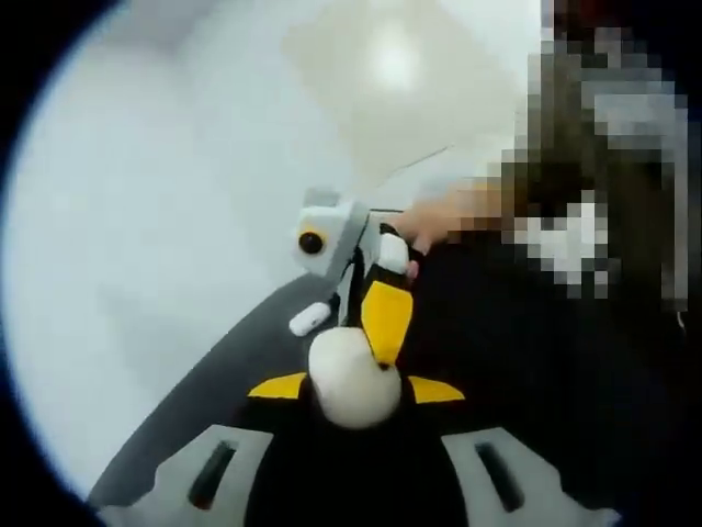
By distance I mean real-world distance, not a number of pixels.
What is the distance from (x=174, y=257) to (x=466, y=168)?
86.8 centimetres

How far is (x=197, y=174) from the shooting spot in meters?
0.632

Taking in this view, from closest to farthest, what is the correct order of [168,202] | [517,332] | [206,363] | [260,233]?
[517,332] → [206,363] → [168,202] → [260,233]

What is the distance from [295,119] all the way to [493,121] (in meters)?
0.604

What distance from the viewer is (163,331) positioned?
40.1 cm

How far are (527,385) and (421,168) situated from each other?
637 mm

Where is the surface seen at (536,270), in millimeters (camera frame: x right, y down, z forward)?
(140, 0, 143)

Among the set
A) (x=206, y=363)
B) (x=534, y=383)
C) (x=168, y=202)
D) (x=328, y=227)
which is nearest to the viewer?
(x=534, y=383)

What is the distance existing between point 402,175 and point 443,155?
5.48 inches

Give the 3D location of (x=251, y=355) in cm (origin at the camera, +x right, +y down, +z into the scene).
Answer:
(-16.2, 12.8, 31.0)

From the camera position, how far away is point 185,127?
0.582m

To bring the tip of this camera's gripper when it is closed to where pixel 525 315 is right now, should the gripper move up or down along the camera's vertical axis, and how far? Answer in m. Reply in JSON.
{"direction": "up", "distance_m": 0.022}

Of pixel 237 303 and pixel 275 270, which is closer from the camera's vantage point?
pixel 237 303

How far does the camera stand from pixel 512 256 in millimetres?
181

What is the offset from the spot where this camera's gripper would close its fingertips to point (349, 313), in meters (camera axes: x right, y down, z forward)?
(-0.005, -0.015, 0.065)

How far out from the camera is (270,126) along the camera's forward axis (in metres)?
0.606

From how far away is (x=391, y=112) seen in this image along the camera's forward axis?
551mm

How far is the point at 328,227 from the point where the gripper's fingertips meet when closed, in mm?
118

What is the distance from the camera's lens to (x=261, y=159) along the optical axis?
0.651 meters

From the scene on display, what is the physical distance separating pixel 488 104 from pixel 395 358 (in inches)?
29.54

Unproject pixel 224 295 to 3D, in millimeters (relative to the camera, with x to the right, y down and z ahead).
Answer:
(-407, 77, 619)

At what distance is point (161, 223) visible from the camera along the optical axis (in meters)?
0.470

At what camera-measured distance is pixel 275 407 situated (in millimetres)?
73

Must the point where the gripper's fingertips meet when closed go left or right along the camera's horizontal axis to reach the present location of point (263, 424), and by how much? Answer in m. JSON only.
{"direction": "left", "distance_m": 0.030}

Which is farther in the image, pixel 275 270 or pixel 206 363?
pixel 275 270

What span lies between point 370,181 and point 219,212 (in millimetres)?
530

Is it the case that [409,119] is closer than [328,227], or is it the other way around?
[328,227]
